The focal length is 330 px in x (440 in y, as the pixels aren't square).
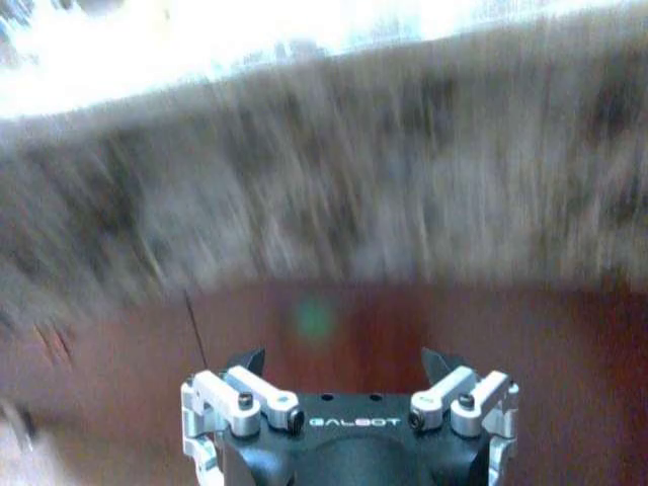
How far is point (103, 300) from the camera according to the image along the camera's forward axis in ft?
1.44
